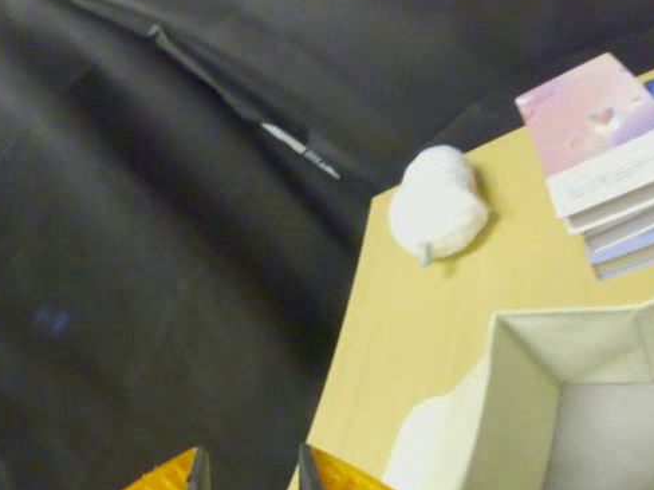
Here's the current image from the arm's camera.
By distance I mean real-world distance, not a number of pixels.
the spot at pixel 232,95 → the spot at pixel 504,2 length: 0.56 m.
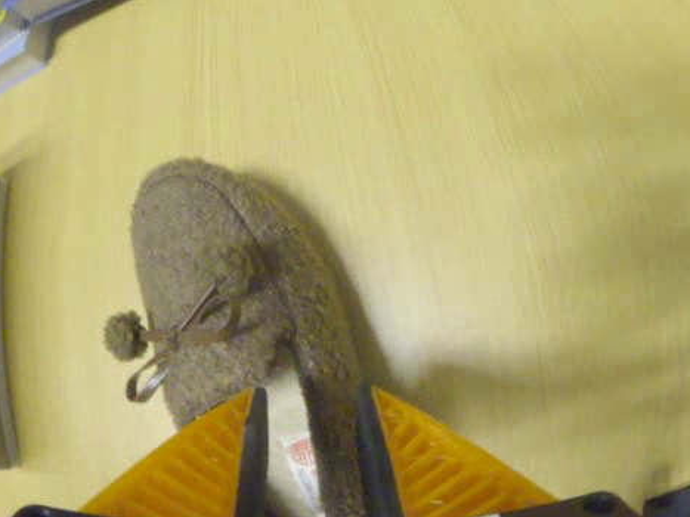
the spot at pixel 18,349 → the spot at pixel 160,98 length: 0.25 m.
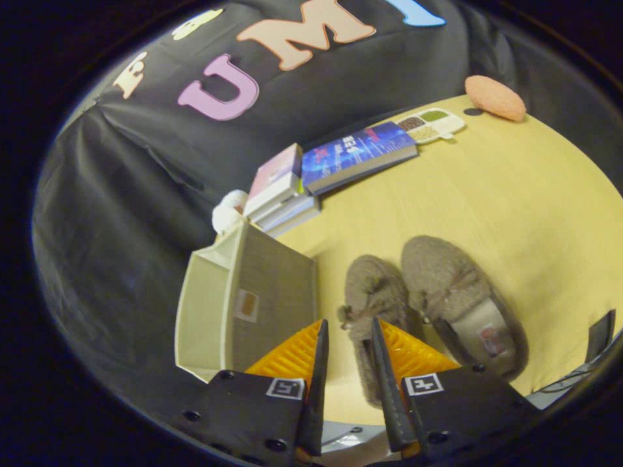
the spot at pixel 316,376 → the spot at pixel 424,245 length: 0.21 m.
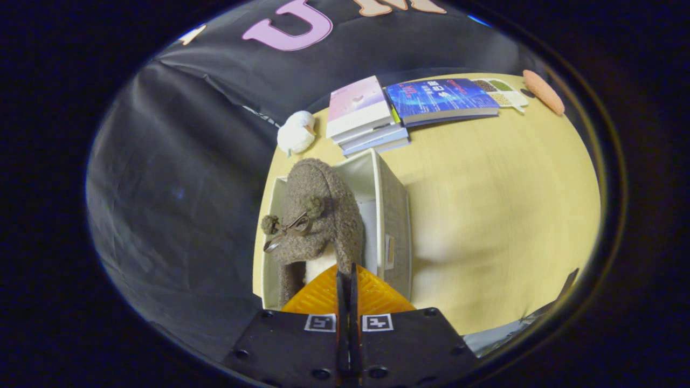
the spot at pixel 443,301 → the spot at pixel 320,321 length: 0.30 m.
